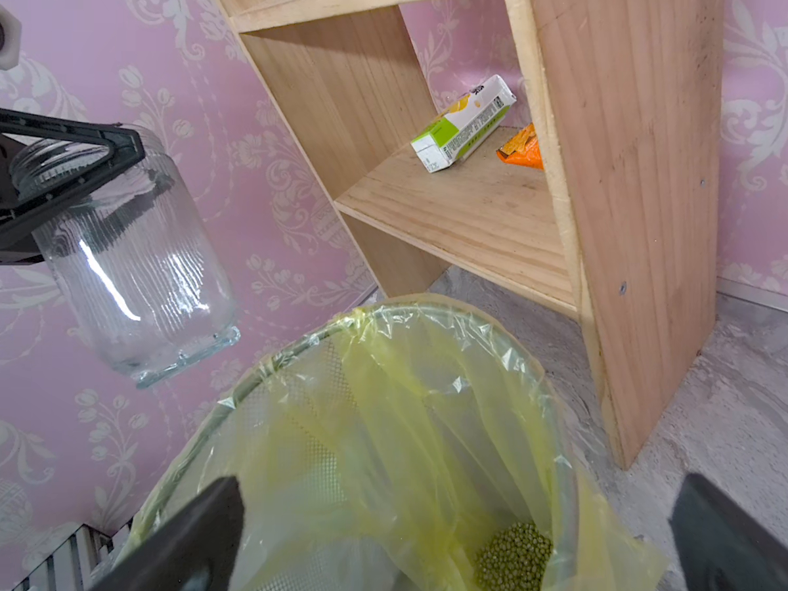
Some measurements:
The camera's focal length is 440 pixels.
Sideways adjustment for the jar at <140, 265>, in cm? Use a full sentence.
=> For the fingers to line up with the jar at <140, 265>, the hand should shift 18.2cm to the left.
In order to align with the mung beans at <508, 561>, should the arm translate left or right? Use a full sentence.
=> Aligning the TCP with the mung beans at <508, 561> requires a shift to the right.
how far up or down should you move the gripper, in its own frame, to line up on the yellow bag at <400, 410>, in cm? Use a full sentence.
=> For the arm to point straight at the yellow bag at <400, 410>, its up/down shift in the end effector's frame is 15.2cm down.
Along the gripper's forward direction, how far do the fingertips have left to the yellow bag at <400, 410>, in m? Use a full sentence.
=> In the gripper's forward direction, the gap from the tips to the yellow bag at <400, 410> measures 0.176m.
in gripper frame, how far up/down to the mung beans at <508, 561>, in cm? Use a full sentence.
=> The gripper's vertical error to the mung beans at <508, 561>, expressed in its own frame, is 31.1cm down.
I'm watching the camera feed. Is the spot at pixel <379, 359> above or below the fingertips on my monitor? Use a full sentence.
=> In the photo, the spot at pixel <379, 359> is above the fingertips.
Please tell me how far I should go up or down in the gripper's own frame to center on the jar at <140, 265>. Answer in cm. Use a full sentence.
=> The gripper's vertical error to the jar at <140, 265>, expressed in its own frame, is 3.4cm down.
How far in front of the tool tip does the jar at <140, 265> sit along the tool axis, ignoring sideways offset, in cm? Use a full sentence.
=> The approach depth from the fingertips to the jar at <140, 265> is about 16.1cm.
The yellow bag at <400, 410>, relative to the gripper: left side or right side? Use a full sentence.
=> Aligning the TCP with the yellow bag at <400, 410> requires a shift to the left.
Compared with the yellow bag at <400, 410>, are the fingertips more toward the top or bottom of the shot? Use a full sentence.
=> The fingertips are closer to the bottom edge than the yellow bag at <400, 410>.
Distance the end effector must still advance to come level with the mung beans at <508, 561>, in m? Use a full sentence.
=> In the pointing direction, the distance still to close between the jaws and the mung beans at <508, 561> is 0.170m.
